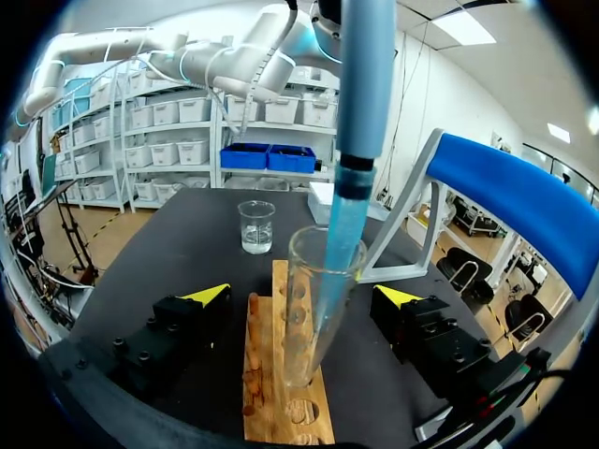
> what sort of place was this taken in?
it looks like a bright lab or workshop with white shelving along the back.
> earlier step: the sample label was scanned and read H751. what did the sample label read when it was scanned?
the sample label read H751.
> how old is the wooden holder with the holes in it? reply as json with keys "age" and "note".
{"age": null, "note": "can't tell its age from the photo"}
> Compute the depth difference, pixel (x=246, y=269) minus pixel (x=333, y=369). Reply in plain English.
Pixel (x=246, y=269) is more remote from the camera than pixel (x=333, y=369) by 137 mm.
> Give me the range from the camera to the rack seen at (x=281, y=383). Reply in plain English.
Seen from the camera, the rack seen at (x=281, y=383) lies at a depth of 102 mm.
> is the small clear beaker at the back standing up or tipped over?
standing upright
